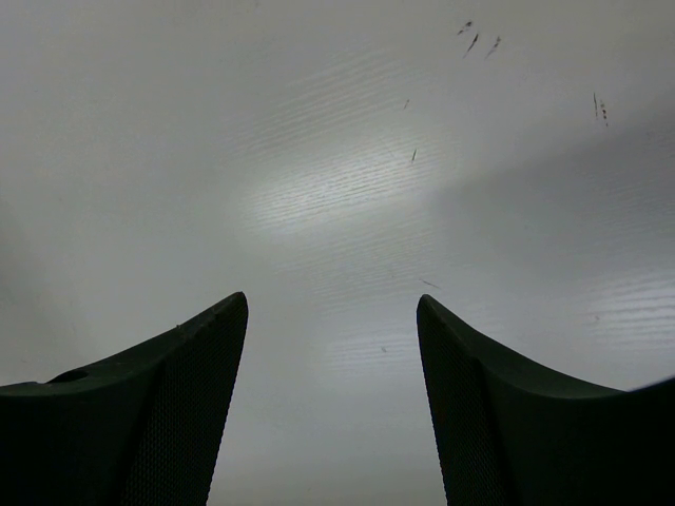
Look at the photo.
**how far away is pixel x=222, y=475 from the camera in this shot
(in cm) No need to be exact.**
Close to 46 cm.

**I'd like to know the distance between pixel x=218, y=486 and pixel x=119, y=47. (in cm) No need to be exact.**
Just about 46 cm.

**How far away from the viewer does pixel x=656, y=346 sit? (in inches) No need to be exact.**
It's about 11 in away.

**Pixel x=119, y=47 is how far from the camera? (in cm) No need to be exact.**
Maybe 36 cm.

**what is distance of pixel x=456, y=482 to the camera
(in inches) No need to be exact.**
Approximately 4 in.

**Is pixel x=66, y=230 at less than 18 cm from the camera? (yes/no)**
No

